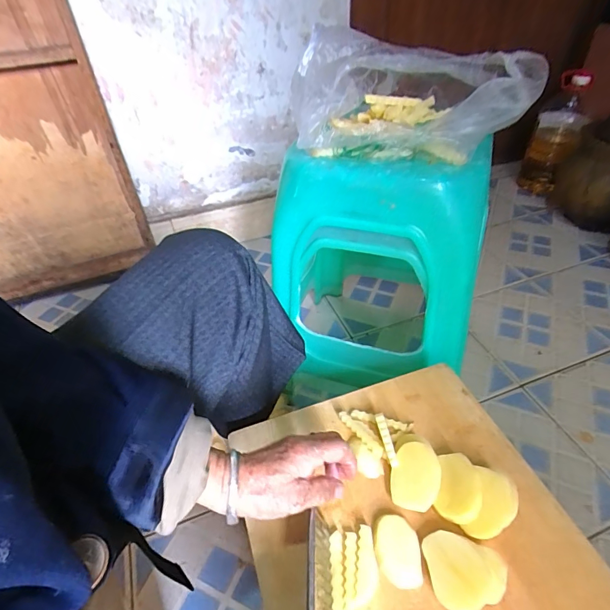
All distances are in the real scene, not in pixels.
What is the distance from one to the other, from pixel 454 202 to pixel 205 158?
0.756 meters

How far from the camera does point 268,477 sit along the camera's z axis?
30.7 cm

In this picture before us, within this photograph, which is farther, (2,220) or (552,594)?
(2,220)

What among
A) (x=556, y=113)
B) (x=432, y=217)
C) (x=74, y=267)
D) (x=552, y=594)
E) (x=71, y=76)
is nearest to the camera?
(x=552, y=594)

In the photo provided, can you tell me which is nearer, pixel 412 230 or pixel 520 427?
pixel 412 230

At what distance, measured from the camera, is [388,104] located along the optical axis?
1.657 ft

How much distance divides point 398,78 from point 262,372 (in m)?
0.416

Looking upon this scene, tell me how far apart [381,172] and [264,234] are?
29.91 inches

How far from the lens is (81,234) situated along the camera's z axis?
1000mm

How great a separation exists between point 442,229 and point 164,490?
1.253ft

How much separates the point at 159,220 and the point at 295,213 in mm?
679

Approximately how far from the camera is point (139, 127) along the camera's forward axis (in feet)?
3.014

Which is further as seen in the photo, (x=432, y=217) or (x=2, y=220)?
(x=2, y=220)

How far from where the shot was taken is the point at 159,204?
1048 millimetres

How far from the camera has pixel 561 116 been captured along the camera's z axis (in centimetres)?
118.3

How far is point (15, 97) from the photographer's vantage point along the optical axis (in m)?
0.780

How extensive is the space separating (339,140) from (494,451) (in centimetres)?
39.2

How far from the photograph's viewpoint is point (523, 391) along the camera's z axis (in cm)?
75.9

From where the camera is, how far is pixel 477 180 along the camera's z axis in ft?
1.469

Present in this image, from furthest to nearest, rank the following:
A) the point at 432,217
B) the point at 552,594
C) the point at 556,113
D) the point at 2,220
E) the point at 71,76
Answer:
the point at 556,113
the point at 2,220
the point at 71,76
the point at 432,217
the point at 552,594

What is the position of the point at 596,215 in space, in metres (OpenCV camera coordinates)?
(0.805, -0.245, 1.085)

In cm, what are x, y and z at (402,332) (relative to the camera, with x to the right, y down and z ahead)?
(22.4, 6.3, 90.2)

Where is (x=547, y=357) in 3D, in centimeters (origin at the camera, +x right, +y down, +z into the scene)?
(50.0, 10.9, 81.1)
